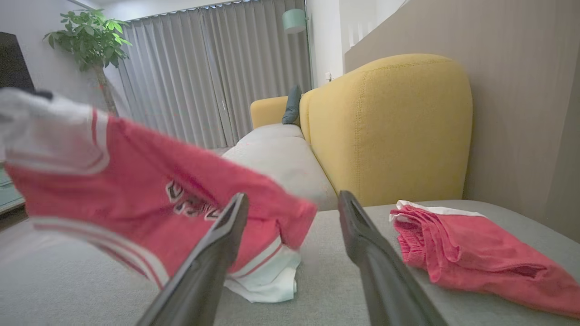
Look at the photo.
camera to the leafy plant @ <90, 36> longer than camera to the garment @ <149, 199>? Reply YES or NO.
YES

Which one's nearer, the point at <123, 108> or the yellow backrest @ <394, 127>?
yellow backrest @ <394, 127>

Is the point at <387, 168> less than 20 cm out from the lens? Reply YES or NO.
NO

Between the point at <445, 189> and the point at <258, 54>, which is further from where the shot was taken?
point at <258, 54>

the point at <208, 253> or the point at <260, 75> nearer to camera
point at <208, 253>

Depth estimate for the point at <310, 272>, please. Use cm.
29.2

